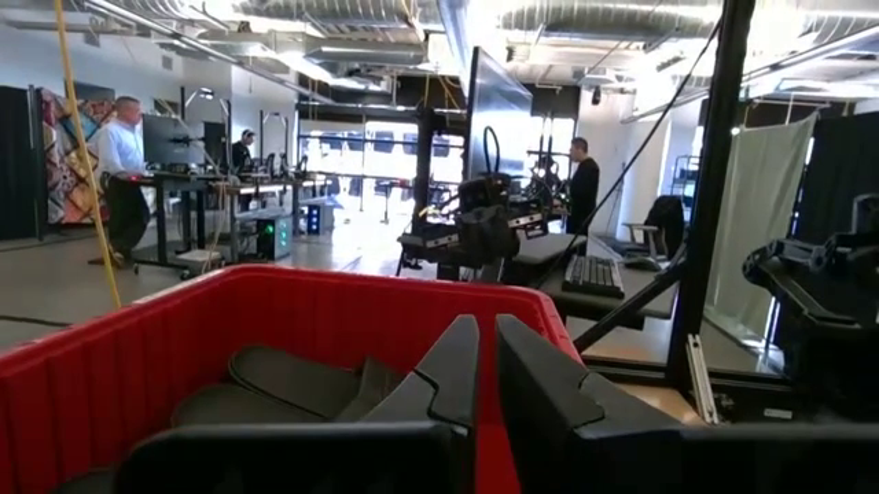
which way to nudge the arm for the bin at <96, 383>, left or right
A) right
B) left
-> B
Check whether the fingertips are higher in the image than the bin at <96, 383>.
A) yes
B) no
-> A
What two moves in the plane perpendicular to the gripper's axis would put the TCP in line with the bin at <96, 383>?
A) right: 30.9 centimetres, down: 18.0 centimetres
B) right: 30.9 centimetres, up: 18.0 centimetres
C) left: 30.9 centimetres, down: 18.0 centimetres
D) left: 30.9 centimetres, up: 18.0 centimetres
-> C
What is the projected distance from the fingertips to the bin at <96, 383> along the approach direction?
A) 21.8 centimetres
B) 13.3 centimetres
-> A
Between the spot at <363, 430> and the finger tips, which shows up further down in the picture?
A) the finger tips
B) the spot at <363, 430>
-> B
